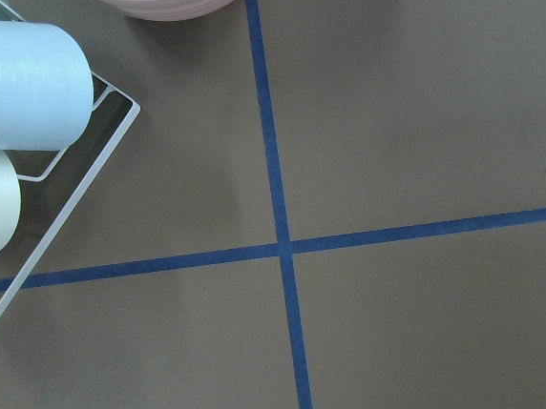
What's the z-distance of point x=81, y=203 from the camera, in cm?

Maybe 34.5 centimeters.

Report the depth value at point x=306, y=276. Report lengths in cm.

Point x=306, y=276 sits about 33.9 centimeters away.

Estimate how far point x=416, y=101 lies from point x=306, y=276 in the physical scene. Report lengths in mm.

Around 159 millimeters, point to point.

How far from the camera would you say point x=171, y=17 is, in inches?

Approximately 11.6 inches.

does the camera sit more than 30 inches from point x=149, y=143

No.

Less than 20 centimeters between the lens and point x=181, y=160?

No.

